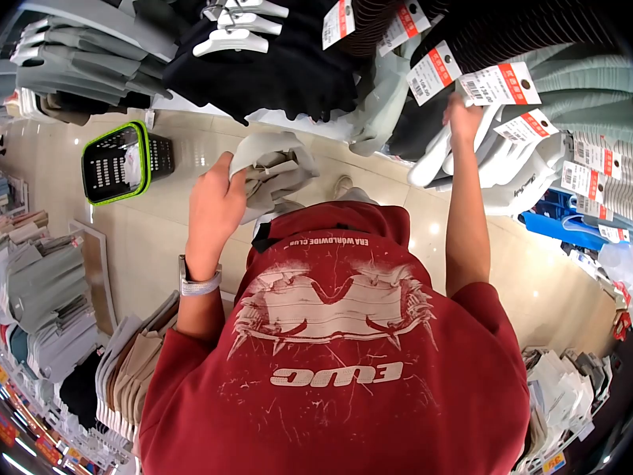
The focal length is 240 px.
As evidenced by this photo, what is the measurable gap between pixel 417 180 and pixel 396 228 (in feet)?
0.36

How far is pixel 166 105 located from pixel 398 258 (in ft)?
5.20

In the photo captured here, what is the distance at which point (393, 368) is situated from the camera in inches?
7.26

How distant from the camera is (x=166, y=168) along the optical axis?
3.945 feet

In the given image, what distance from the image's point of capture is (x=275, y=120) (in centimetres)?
110.1

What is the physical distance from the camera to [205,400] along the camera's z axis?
16.3 centimetres

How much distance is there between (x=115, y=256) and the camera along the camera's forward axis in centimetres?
153.0

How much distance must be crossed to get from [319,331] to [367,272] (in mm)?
100

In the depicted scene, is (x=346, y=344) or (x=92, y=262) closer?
(x=346, y=344)

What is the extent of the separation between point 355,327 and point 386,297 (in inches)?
2.42

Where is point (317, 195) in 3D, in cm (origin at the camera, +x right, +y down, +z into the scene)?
(0.9, -24.3, 138.0)

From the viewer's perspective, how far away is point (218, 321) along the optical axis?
33.4cm

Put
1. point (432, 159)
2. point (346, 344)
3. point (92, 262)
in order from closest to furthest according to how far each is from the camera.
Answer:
1. point (346, 344)
2. point (432, 159)
3. point (92, 262)

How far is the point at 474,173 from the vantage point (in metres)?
0.33

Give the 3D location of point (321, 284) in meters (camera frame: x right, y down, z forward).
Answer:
(0.006, 0.053, 0.271)

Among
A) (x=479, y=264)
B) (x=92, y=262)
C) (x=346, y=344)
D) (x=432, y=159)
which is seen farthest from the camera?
(x=92, y=262)

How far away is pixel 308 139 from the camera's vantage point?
4.002 feet

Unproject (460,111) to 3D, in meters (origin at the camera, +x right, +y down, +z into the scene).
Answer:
(0.244, -0.214, 0.316)

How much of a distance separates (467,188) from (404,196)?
43.41 inches

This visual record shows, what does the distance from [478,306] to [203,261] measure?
0.35 m

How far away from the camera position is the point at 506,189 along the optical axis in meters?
0.58
